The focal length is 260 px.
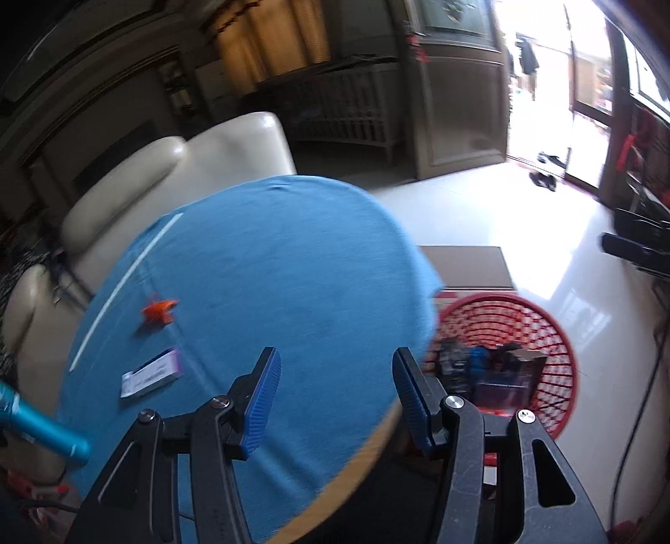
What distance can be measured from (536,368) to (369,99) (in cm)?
189.3

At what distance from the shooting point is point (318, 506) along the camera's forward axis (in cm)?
16.9

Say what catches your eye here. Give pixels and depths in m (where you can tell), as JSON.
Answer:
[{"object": "blue cloth", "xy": [260, 268], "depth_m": 0.399}, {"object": "teal handle", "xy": [38, 427]}, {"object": "cream sofa", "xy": [175, 168], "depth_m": 0.641}, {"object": "orange scrap", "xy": [158, 311], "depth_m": 0.358}, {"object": "cardboard box", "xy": [464, 268], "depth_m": 0.522}, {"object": "small purple-white box", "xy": [150, 373], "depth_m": 0.287}]

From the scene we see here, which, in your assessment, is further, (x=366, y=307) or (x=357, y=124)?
(x=357, y=124)

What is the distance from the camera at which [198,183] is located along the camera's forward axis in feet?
2.332

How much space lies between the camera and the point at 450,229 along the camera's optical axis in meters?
1.244

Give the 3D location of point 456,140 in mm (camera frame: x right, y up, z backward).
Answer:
(852, 1027, -1441)

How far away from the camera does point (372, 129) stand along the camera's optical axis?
65.70 inches

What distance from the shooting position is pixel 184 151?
646 mm

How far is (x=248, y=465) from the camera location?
0.672ft

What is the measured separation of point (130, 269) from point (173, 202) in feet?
0.876

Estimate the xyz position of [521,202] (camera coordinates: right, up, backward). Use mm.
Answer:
(1211, 550, -1270)

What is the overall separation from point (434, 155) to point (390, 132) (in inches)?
15.33

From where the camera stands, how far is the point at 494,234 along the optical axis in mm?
1152

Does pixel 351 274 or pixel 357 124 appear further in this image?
pixel 357 124

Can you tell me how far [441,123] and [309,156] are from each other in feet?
4.702

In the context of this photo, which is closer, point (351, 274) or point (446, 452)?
point (446, 452)

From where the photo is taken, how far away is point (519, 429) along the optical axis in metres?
0.055
